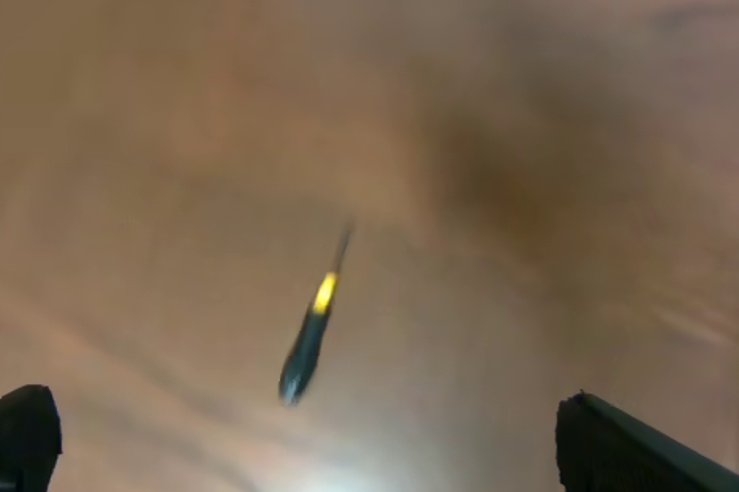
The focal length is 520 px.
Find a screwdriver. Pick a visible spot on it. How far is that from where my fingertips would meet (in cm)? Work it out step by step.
Where the fingertips would meet: at (303, 417), depth ~ 9.5 cm
Screwdriver: at (303, 356), depth ~ 40.7 cm
Forward = object depth - fingertip depth = 40.7 - 9.5 = 31.2 cm
Right of the fingertips ~ -0.4 cm
Down from the fingertips ~ 6.2 cm
Total distance = sqrt(forward**2 + right**2 + down**2) = sqrt(31.2**2 + (-0.4)**2 + 6.2**2) = 31.8 cm
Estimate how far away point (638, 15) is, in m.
0.429
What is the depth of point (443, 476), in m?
0.371
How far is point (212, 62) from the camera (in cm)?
50.5
